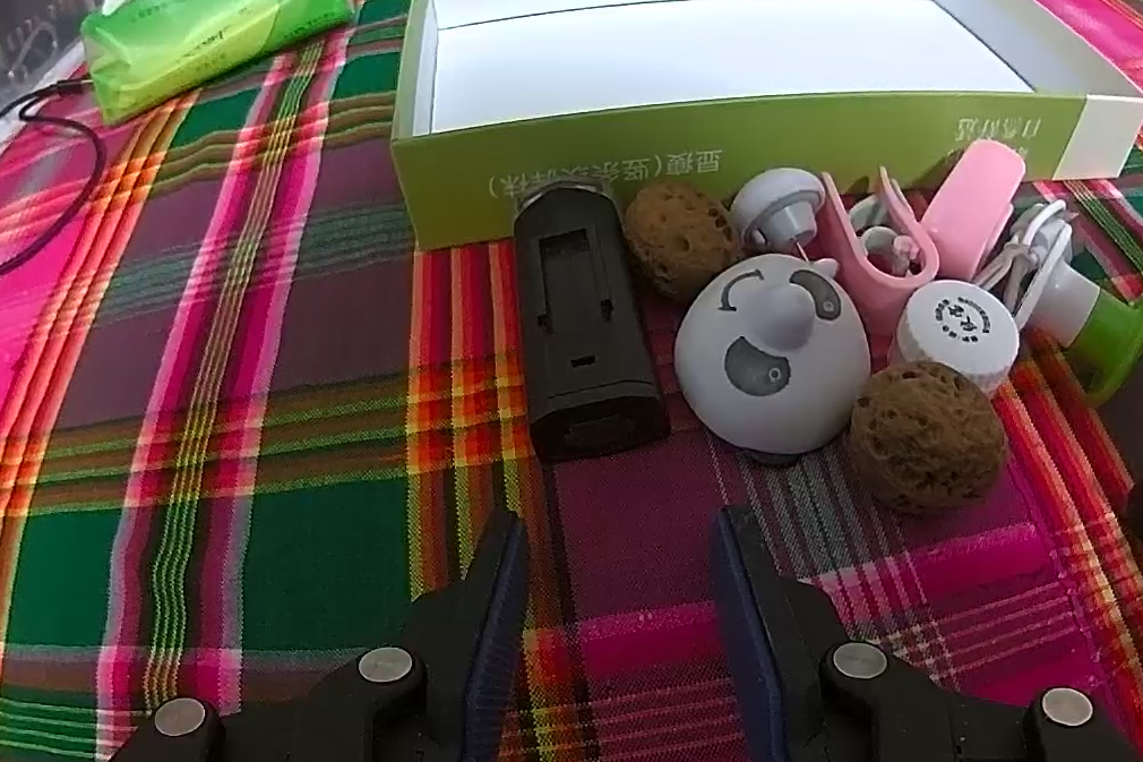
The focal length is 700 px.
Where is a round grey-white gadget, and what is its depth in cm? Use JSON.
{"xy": [772, 354], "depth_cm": 13.3}
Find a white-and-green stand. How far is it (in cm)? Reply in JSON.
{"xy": [1106, 320], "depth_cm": 13.2}
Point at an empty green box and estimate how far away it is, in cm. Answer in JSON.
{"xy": [732, 151], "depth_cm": 17.1}
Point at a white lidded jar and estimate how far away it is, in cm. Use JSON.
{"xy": [959, 326], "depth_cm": 13.5}
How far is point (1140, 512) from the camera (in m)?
0.117
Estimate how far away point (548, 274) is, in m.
0.147
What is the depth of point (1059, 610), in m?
0.113
